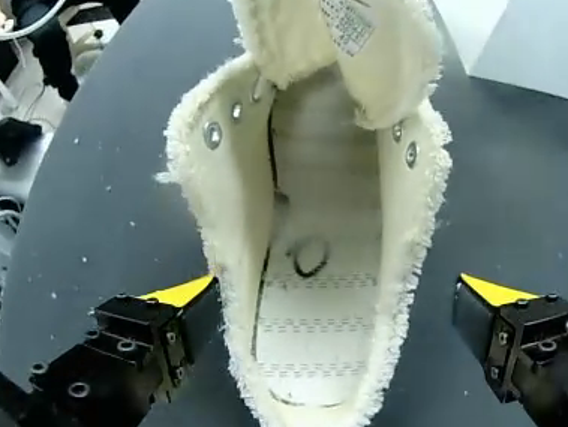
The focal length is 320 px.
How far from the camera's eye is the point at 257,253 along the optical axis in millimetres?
152

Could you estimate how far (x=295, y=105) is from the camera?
0.217 metres

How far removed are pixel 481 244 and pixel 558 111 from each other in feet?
0.689

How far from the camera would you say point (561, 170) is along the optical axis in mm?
204

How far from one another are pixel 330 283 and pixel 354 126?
0.111 metres

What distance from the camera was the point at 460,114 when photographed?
0.225 m

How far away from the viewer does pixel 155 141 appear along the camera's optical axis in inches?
8.48

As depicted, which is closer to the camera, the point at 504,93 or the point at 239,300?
the point at 239,300

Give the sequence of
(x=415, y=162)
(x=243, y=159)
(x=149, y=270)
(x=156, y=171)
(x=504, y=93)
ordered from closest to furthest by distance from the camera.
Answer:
(x=415, y=162) < (x=243, y=159) < (x=149, y=270) < (x=156, y=171) < (x=504, y=93)

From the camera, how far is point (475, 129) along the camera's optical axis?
219 mm

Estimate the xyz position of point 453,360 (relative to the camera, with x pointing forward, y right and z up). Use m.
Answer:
(0.155, 0.095, -0.092)

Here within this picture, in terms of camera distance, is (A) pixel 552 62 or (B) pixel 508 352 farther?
(A) pixel 552 62

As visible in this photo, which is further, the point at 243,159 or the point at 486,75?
the point at 486,75

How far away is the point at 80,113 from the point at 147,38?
0.103 m

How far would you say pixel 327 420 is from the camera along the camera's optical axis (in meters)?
0.118

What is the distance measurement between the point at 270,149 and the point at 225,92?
9.0 cm

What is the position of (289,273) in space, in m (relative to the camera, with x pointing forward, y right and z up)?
(0.169, 0.003, -0.032)

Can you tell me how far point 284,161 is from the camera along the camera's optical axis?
0.198m

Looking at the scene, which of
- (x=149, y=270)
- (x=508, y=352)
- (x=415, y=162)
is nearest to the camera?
(x=508, y=352)

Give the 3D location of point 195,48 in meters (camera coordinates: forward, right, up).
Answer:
(0.254, -0.087, 0.146)

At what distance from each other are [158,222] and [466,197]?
21.0 centimetres

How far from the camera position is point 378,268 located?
168 mm

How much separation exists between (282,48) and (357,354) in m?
0.152
